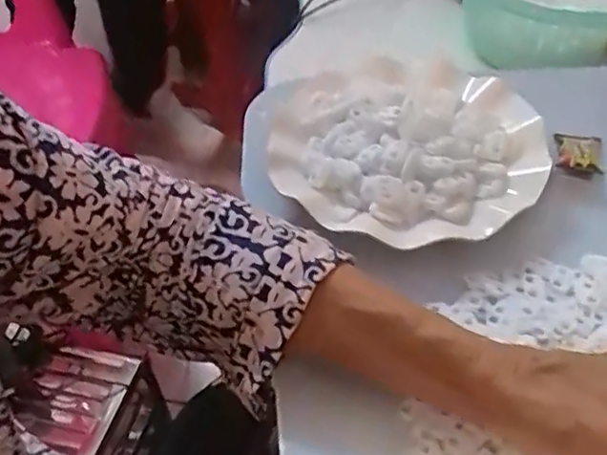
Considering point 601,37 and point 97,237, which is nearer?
point 97,237

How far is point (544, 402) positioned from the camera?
24.9 centimetres

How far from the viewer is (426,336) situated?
0.292 m

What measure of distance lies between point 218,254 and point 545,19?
0.399 metres

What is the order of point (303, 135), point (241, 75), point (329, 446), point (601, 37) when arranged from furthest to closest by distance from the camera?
point (241, 75) > point (601, 37) > point (303, 135) > point (329, 446)

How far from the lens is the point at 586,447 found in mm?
237

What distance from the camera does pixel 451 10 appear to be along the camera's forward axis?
77.9 cm

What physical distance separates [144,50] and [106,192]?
1131mm

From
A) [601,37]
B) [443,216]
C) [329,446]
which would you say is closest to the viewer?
[329,446]

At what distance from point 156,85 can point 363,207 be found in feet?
3.731

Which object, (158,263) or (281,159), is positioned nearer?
(158,263)

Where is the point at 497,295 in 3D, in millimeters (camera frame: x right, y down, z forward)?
(113, 40, 372)

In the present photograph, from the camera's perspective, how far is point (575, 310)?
1.189 feet

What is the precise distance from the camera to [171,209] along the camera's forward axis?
354 millimetres

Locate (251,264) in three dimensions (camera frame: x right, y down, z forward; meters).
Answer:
(-0.027, 0.019, 0.332)

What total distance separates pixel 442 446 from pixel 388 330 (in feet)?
0.214

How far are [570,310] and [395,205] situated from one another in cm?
11.9

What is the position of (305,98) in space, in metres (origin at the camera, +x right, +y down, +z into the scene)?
(0.002, -0.096, 0.478)

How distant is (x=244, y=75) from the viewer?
164.1 cm

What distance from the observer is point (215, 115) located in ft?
5.709

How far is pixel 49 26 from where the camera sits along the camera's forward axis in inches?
47.54

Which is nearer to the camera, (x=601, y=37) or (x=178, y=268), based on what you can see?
(x=178, y=268)

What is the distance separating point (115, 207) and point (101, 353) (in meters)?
0.698
